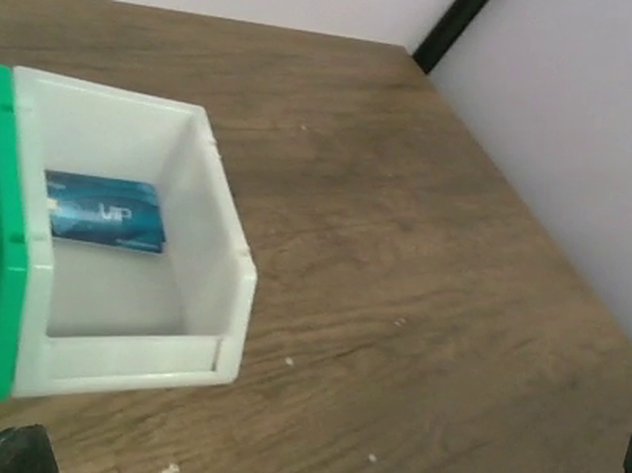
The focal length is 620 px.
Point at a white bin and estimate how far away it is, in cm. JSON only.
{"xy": [115, 318], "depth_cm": 37.5}
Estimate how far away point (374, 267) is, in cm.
54.5
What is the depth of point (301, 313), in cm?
46.5
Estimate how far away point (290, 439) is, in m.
0.39
